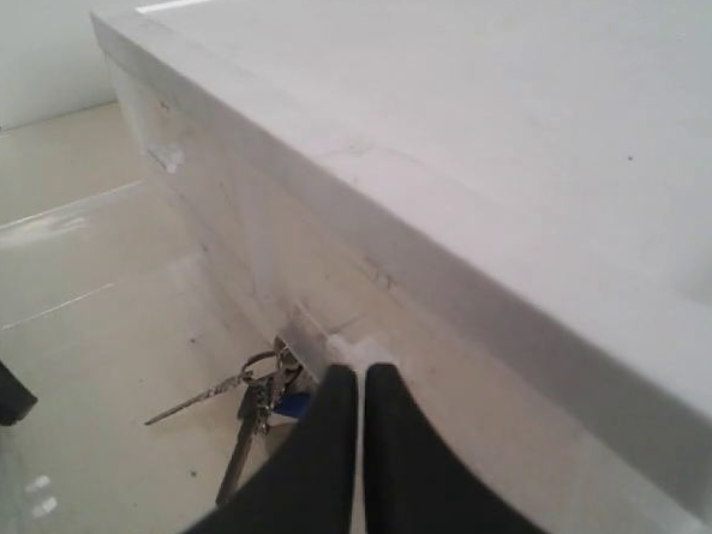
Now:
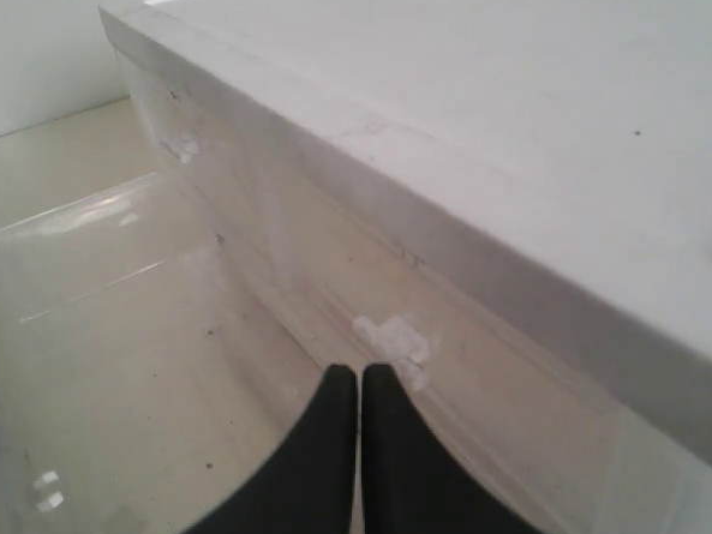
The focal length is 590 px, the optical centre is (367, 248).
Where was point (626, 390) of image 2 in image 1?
[596, 423]
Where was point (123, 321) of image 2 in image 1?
[104, 327]
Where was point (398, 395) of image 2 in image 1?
on the gripper
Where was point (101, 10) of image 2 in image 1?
[93, 16]
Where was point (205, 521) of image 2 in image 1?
on the gripper
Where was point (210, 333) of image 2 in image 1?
[193, 341]
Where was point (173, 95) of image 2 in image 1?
[162, 104]
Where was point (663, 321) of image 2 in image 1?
[633, 356]
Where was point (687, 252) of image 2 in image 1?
[659, 287]
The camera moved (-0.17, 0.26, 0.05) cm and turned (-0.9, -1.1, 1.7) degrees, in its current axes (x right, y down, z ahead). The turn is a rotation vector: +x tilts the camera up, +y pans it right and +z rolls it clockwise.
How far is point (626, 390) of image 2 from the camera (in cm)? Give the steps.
Same point in image 1: (596, 423)
Lens distortion: small
Corrected for the turn = (596, 423) rotated by (0.9, 1.1, -1.7) degrees = (613, 407)
Shift in y = 407 − 390 = 17 px
Pixels from centre = 407 − 248 = 159 px
Depth = (focal length × move down − pixels from centre × move ahead) / shift = (590 × 0.26 − 159 × 0.05) / 17 = (153.4 − 7.95) / 17 = 145.45 / 17 = 8.6 cm
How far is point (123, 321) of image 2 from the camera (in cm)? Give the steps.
Same point in image 1: (104, 327)
Lens distortion: small
Corrected for the turn = (104, 327) rotated by (0.9, 1.1, -1.7) degrees = (120, 324)
Shift in x = 120 − 123 = -3 px, too small to triangulate
Depth by eye ≈ 44.3 cm
